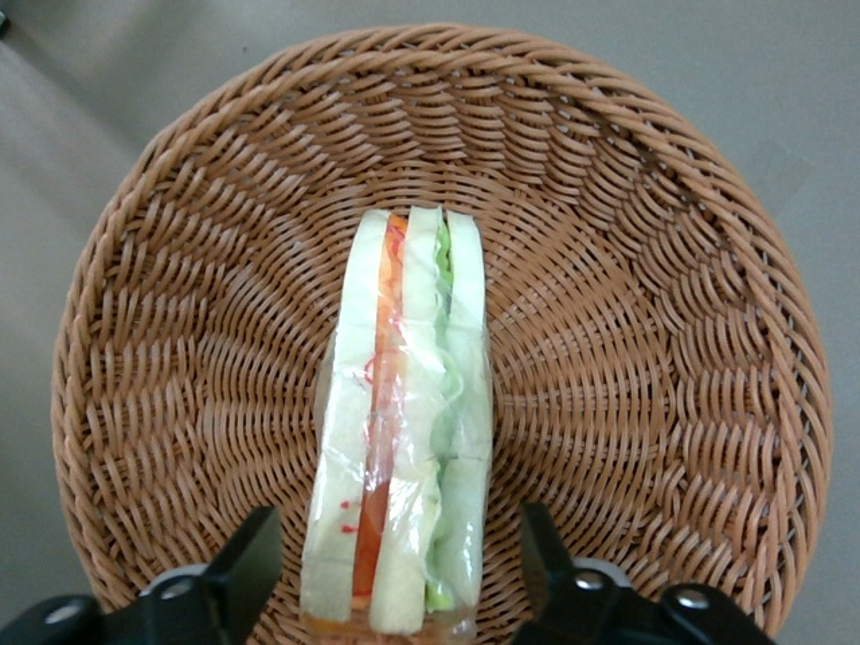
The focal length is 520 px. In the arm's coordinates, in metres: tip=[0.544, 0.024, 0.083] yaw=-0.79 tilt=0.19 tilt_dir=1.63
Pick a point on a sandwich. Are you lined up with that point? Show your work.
Sandwich: pixel (403, 430)
Going straight down, the gripper lands at: (395, 497)
Offset right in the picture ≈ 0.006 m
Offset up in the picture ≈ 0.025 m
Picture right, in the arm's axes = (cos(yaw), sin(yaw)) = (cos(-0.79), sin(-0.79)) = (0.704, -0.710)
Picture up, in the arm's axes = (-sin(yaw), cos(yaw)) = (0.710, 0.704)
Move = offset right × picture right + offset up × picture up = 0.006 × (0.704, -0.710) + 0.025 × (0.710, 0.704) = (0.022, 0.013) m
New position = tip + move = (0.544, 0.024) + (0.022, 0.013) = (0.566, 0.037) m
Distance to move = √(0.022² + 0.013²) = 0.026 m
Lined up (within 0.02 m)? 0.026 ≥ 0.02, so no
